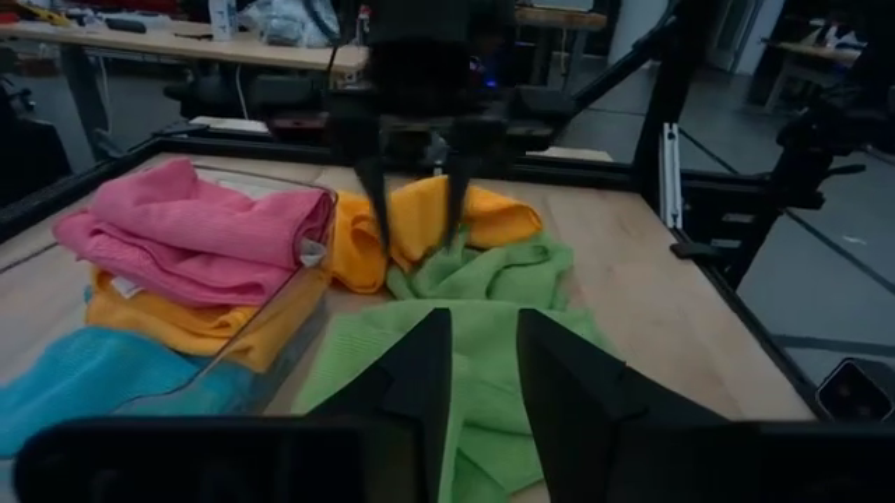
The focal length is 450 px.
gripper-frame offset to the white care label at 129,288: 224 mm left, then 67 mm down, then 175 mm forward.
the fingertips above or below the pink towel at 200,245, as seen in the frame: Below.
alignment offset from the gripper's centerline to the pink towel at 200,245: 174 mm left, then 39 mm down.
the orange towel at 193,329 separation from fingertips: 254 mm.
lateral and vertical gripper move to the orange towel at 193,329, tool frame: 177 mm left, then 88 mm down.
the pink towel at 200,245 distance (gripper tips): 255 mm.
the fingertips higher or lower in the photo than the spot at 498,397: Higher.
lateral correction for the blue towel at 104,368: Left.
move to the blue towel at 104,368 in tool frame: 211 mm left, then 94 mm down, then 123 mm forward.
